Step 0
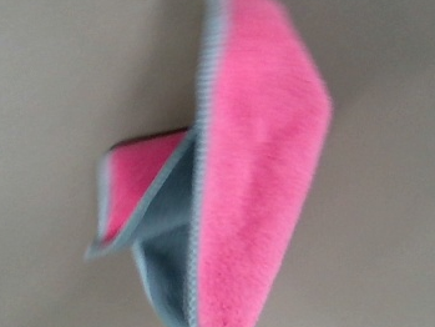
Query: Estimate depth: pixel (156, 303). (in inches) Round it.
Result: ~13 inches
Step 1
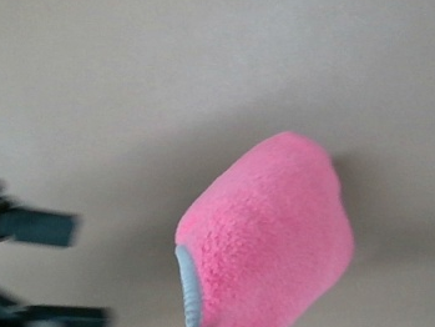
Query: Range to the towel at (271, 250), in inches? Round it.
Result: ~7 inches
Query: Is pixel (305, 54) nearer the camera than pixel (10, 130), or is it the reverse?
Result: Pixel (305, 54)
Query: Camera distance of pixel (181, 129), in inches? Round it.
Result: ~23 inches
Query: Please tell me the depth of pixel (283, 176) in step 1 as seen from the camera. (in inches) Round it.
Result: ~8 inches
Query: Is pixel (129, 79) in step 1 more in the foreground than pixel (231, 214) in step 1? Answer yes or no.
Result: No
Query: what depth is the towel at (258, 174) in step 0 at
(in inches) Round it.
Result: ~8 inches
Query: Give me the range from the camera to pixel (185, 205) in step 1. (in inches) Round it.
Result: ~23 inches
